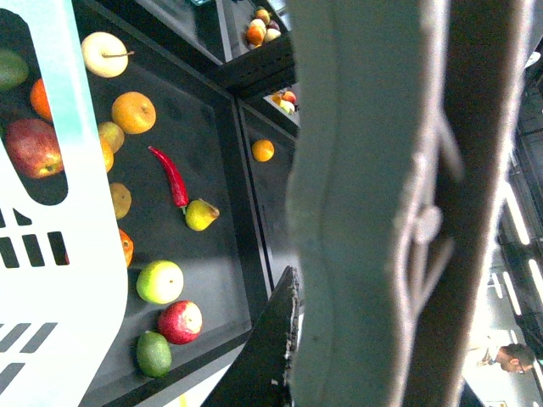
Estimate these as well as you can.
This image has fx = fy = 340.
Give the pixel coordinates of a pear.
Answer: <202, 214>
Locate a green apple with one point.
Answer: <159, 282>
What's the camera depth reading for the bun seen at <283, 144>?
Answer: This image doesn't seem to have a bun in it.
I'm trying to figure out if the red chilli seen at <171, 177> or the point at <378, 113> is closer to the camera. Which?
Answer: the point at <378, 113>
